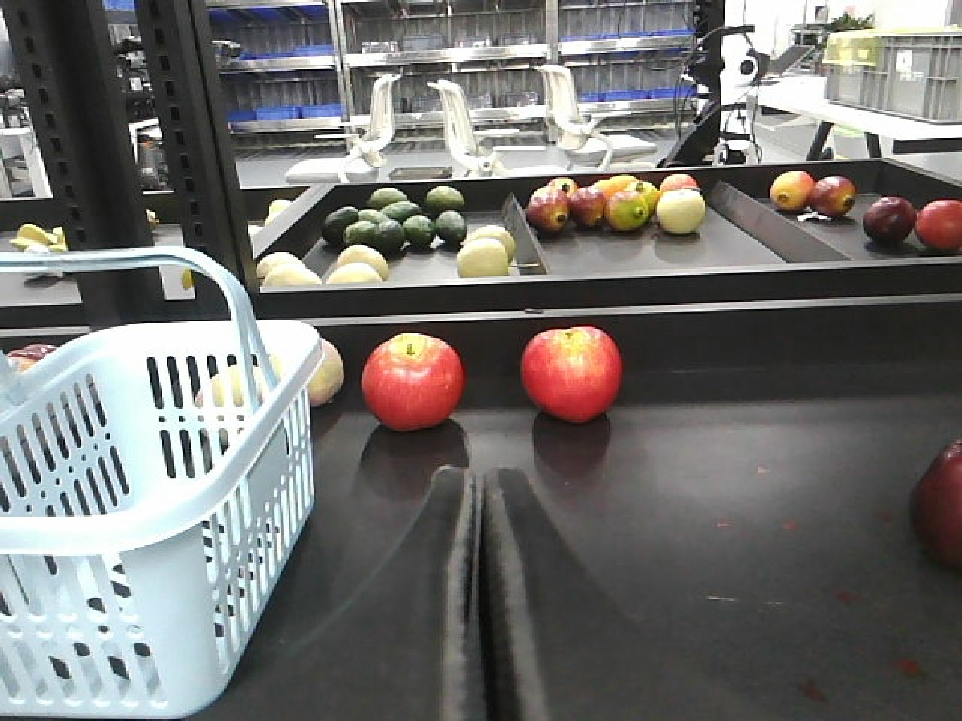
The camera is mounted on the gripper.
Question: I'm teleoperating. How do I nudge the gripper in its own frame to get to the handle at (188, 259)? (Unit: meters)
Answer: left by 0.156, down by 0.036, forward by 0.302

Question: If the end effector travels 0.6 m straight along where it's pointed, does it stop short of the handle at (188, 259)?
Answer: No

